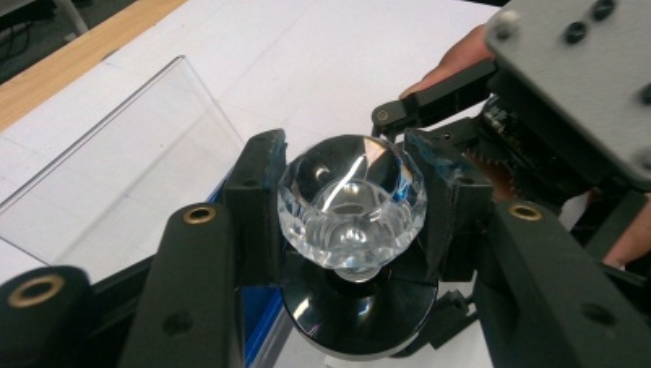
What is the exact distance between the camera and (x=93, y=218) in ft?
0.627

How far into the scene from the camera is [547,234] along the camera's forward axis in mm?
70

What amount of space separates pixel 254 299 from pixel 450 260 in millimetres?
147

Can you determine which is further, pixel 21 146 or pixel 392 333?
pixel 21 146

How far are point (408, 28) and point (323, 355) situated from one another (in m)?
0.356

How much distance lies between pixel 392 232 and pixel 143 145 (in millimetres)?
177

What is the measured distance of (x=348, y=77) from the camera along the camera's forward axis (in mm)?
351

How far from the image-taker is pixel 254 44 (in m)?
0.385

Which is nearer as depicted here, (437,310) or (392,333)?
(392,333)

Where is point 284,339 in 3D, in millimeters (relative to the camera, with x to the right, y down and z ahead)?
(-24, 92, 207)

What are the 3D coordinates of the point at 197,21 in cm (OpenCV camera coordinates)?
(-15.2, -19.3, 41.4)

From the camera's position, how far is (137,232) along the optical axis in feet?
0.820

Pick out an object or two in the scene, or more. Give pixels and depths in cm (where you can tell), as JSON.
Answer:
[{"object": "round black lid", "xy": [356, 310], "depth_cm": 11.3}, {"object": "clear faceted knob", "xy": [351, 222]}]

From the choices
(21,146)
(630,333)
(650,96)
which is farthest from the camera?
(21,146)

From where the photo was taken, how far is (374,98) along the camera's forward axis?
33.2 cm

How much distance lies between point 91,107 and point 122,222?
5.62 inches

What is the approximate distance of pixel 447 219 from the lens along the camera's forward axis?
0.085m

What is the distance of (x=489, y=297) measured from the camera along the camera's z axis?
7.7 cm
